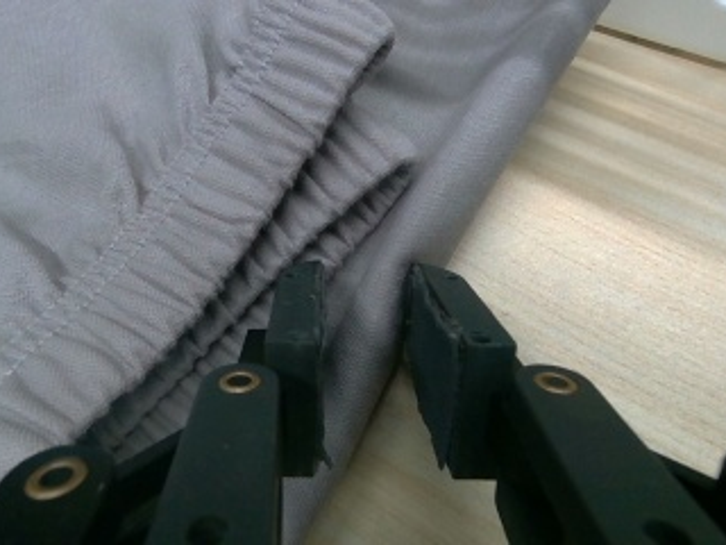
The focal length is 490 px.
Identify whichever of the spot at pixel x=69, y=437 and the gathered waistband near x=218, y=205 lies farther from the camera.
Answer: gathered waistband near x=218, y=205
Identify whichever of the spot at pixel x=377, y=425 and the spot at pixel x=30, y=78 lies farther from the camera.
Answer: spot at pixel x=30, y=78
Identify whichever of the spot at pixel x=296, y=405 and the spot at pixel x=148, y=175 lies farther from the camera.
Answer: spot at pixel x=148, y=175
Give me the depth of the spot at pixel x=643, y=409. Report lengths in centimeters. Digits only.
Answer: 10.8
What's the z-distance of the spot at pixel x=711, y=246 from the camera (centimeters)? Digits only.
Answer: 12.1
